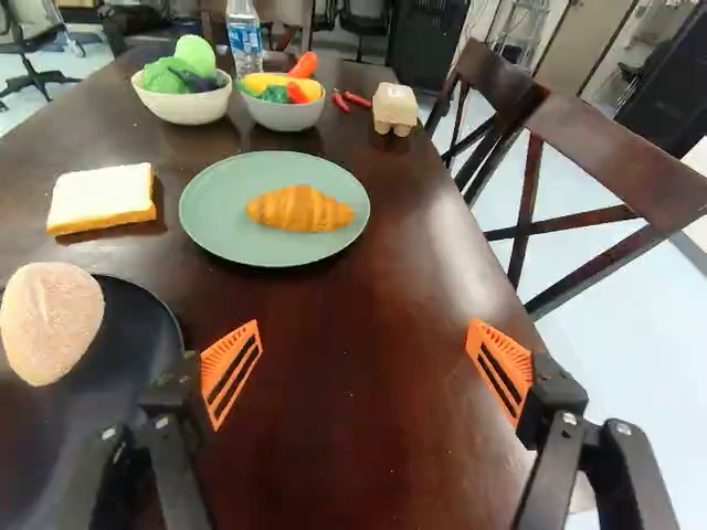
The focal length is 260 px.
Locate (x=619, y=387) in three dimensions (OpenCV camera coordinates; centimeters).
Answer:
(111.6, 49.2, 111.5)

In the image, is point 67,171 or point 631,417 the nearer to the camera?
point 67,171

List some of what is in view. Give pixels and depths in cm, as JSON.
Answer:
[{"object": "bottle", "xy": [245, 42], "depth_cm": 47.3}, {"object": "table", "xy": [363, 443], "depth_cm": 22.1}, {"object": "green plate", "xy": [210, 226], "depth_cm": 33.4}, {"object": "egg carton", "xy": [396, 107], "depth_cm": 55.1}, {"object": "golden croissant", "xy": [298, 210], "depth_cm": 33.9}]

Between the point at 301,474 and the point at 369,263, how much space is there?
0.763ft

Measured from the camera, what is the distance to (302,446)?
0.213m

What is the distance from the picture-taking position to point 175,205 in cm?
36.6

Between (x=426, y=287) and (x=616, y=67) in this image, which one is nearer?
(x=426, y=287)

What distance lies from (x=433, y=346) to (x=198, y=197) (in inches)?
14.39

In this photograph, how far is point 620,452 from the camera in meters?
0.091

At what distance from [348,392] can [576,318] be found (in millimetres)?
1535

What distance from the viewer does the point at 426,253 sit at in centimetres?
37.5

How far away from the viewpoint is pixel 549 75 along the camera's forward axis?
12.010 feet

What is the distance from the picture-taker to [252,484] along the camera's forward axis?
0.635 ft

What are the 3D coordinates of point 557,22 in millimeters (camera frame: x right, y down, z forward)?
(2477, -3215, 3224)

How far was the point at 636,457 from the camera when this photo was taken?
8.8 centimetres

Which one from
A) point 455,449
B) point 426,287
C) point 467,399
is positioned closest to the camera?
point 455,449

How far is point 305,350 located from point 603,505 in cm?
22.7

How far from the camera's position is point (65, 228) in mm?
304
